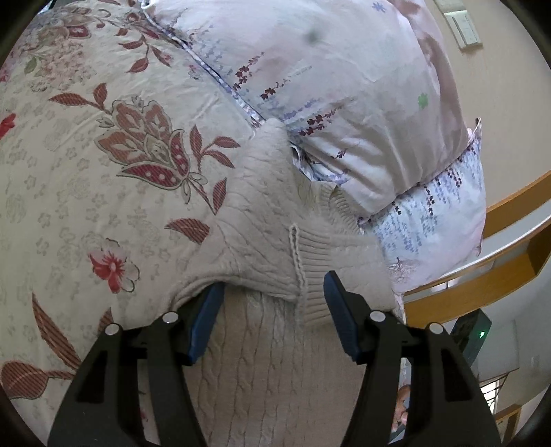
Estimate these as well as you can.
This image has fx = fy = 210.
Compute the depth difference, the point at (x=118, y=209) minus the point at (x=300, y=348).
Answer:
-2.4 in
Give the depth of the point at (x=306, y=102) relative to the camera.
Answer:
8.2 in
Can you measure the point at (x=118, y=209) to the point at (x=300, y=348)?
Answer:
6.4 in
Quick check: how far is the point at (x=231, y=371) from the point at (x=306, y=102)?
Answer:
10.1 in
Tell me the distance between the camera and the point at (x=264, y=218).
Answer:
5.9 in
